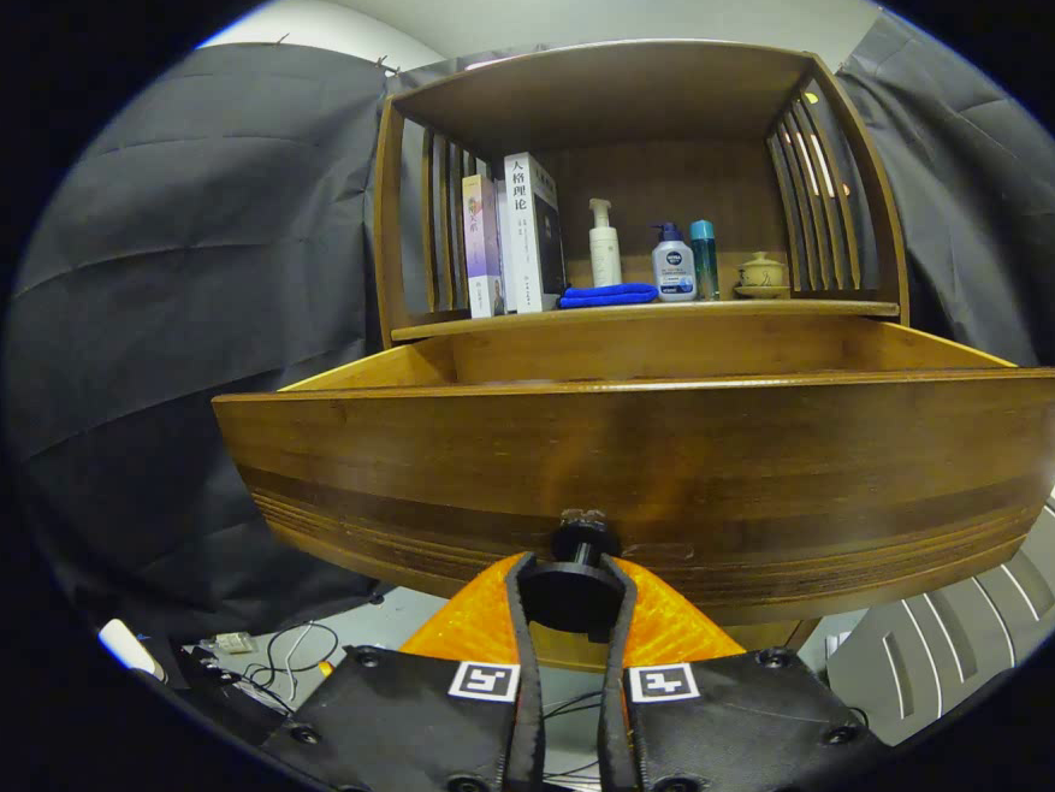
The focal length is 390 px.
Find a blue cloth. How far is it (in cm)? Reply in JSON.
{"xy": [624, 294], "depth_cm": 50.8}
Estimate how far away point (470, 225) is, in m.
0.471
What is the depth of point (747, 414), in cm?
12.6
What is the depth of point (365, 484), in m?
0.169
